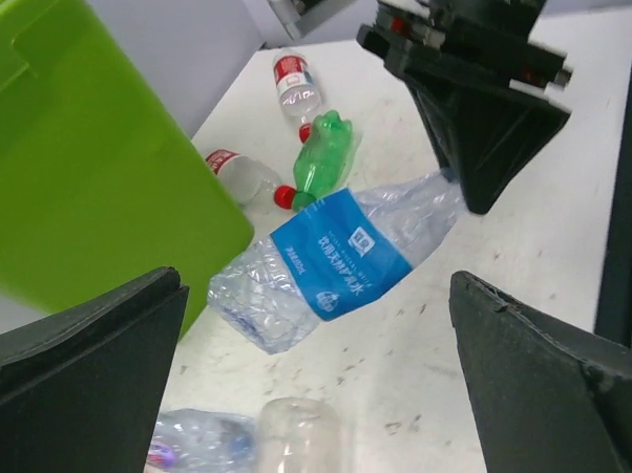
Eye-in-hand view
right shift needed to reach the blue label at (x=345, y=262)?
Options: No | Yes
Yes
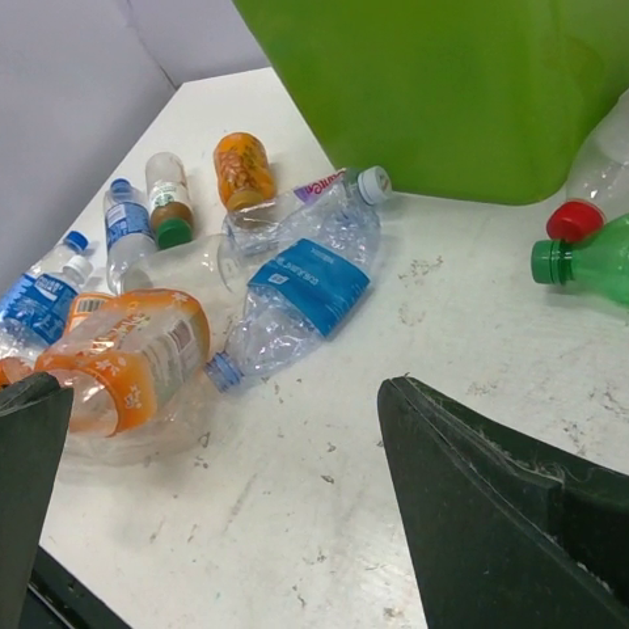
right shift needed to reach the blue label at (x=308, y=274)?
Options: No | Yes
Yes
